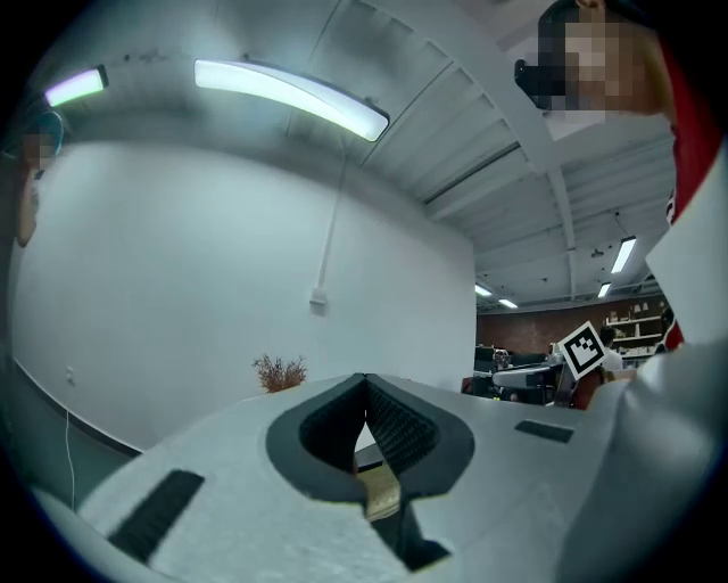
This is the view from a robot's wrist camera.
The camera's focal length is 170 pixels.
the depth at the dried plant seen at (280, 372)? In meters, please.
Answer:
~0.656 meters
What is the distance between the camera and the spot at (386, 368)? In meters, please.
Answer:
~1.233 meters
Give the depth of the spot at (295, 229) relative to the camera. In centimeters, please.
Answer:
~104.2 centimeters
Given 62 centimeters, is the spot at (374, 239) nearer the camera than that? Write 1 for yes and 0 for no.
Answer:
0
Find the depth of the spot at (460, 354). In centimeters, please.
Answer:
~172.5 centimeters
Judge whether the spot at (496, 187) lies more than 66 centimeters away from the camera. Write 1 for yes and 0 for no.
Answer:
1
